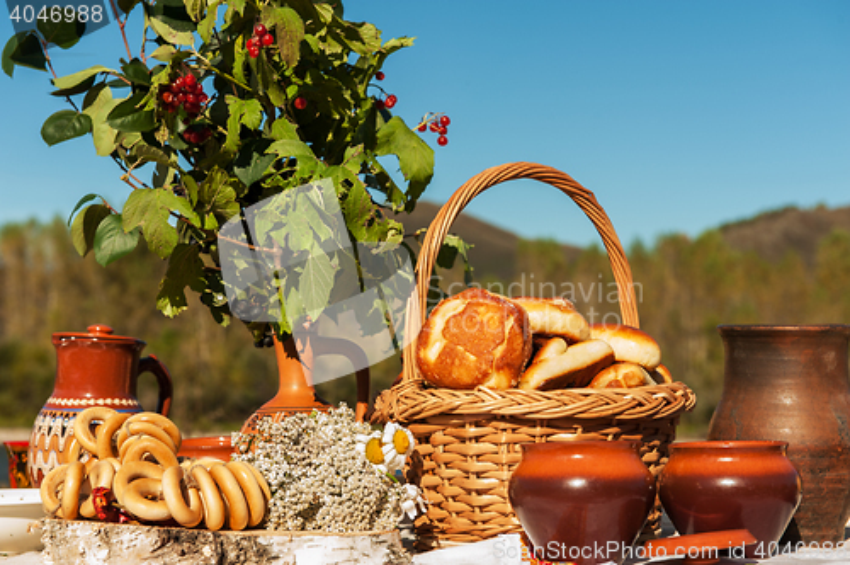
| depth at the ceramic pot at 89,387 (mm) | 1012 |
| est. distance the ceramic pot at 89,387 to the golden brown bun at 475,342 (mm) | 392 |
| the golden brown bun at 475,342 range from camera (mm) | 940 |
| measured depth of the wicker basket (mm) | 899 |
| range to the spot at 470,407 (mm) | 904 |
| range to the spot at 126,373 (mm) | 1033 |
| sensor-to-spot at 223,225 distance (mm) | 979 |
